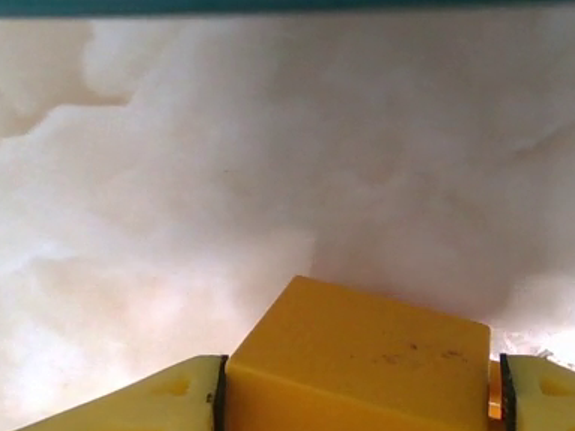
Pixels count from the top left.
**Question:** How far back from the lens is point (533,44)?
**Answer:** 100 mm

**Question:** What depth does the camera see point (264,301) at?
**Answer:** 131 mm

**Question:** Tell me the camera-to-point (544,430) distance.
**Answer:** 67 mm

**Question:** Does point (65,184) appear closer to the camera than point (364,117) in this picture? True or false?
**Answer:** false

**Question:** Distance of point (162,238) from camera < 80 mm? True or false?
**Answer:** false

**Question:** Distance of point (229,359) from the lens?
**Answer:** 87 mm

